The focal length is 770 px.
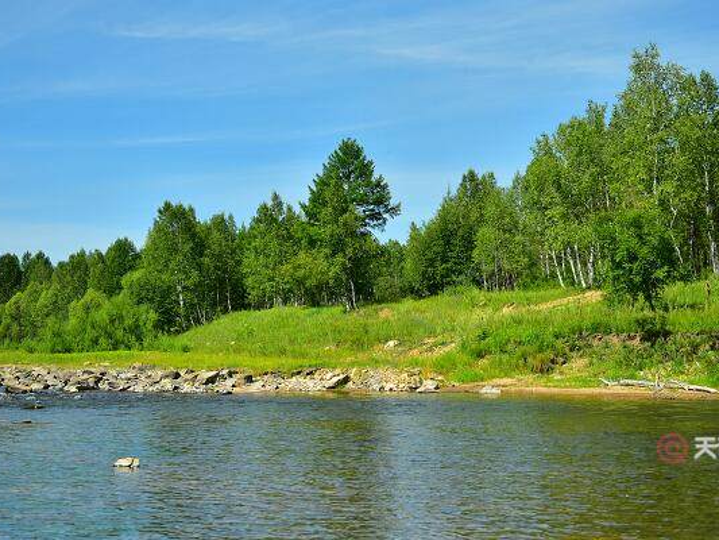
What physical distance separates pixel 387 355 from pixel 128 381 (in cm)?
2024

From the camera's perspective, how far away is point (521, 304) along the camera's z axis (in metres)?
70.0

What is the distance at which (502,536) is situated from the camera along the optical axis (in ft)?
53.1

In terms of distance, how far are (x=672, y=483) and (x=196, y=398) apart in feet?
112

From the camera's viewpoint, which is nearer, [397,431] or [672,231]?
[397,431]

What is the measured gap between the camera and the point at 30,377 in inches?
2623

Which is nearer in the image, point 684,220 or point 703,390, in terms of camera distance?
point 703,390

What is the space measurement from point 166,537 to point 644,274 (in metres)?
40.6

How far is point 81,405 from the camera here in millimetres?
45452

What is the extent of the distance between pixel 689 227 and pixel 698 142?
11500 mm

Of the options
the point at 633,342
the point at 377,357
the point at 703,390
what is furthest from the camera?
the point at 377,357

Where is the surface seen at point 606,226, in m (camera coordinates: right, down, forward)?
(17.39, -3.09, 53.62)

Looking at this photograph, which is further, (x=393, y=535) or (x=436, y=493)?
(x=436, y=493)

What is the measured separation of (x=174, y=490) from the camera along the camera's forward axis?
22047 millimetres

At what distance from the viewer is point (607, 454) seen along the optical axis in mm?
25376

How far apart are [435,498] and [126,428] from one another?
19.5 meters

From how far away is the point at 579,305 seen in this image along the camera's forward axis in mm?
59145

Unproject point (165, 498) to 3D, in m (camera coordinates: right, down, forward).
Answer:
(-5.21, 6.14, 20.98)

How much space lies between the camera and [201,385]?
186 ft

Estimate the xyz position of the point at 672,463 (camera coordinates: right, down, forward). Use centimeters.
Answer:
(969, 600, 2346)

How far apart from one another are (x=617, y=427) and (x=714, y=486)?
35.1 feet

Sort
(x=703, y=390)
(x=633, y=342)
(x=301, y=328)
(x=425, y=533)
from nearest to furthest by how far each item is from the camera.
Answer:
(x=425, y=533) < (x=703, y=390) < (x=633, y=342) < (x=301, y=328)

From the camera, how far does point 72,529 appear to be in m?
17.8
